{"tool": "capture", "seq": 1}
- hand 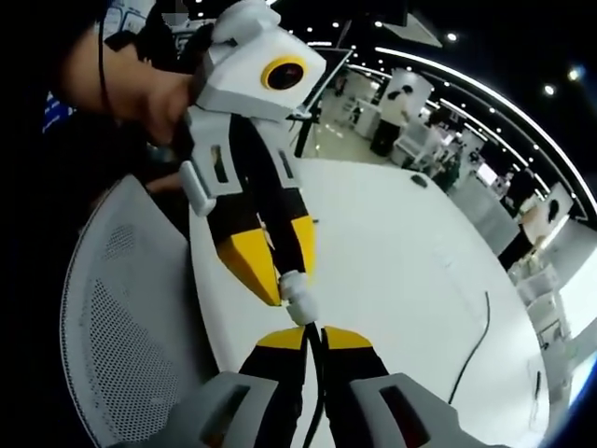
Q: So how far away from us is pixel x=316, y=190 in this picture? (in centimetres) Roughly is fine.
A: Pixel x=316, y=190 sits 51cm from the camera.
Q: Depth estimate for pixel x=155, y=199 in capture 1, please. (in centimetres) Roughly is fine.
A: Pixel x=155, y=199 in capture 1 lies at roughly 48cm from the camera.
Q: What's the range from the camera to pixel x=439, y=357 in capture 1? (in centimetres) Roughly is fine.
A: The distance between the lens and pixel x=439, y=357 in capture 1 is 26cm.
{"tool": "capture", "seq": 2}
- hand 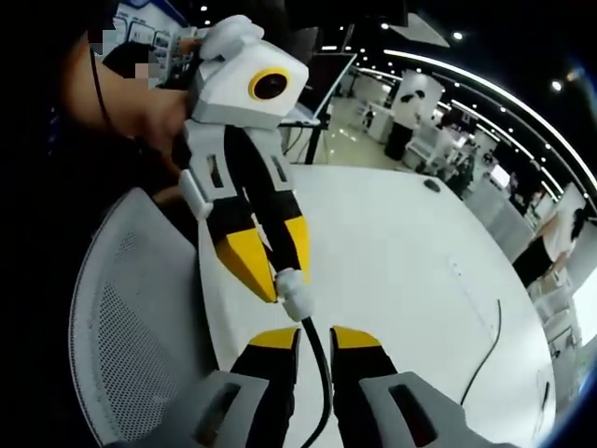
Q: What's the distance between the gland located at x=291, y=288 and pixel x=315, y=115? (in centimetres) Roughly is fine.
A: The vector from the gland located at x=291, y=288 to pixel x=315, y=115 has a length of 52cm.
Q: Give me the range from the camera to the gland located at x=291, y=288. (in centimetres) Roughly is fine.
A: The gland located at x=291, y=288 has a depth from the camera of 11cm.
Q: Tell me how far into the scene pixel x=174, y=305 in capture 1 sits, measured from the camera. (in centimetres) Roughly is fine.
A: Pixel x=174, y=305 in capture 1 has a depth from the camera of 21cm.
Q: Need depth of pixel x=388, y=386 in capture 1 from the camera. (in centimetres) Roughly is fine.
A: The depth of pixel x=388, y=386 in capture 1 is 5cm.
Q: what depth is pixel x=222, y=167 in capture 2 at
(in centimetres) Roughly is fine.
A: The distance from the camera to pixel x=222, y=167 in capture 2 is 11cm.
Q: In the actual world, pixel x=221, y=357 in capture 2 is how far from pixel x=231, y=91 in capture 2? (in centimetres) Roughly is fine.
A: The distance separating pixel x=221, y=357 in capture 2 and pixel x=231, y=91 in capture 2 is roughly 29cm.
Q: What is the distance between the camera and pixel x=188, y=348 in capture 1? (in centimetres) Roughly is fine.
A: Relative to the camera, pixel x=188, y=348 in capture 1 sits at a depth of 19cm.
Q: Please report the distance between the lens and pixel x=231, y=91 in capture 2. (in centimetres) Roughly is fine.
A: Pixel x=231, y=91 in capture 2 lies at roughly 9cm from the camera.
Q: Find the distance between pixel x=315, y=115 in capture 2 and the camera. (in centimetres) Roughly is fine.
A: The camera is separated from pixel x=315, y=115 in capture 2 by 48cm.
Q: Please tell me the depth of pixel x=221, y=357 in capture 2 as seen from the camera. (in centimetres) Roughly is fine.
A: The camera sees pixel x=221, y=357 in capture 2 at a depth of 21cm.
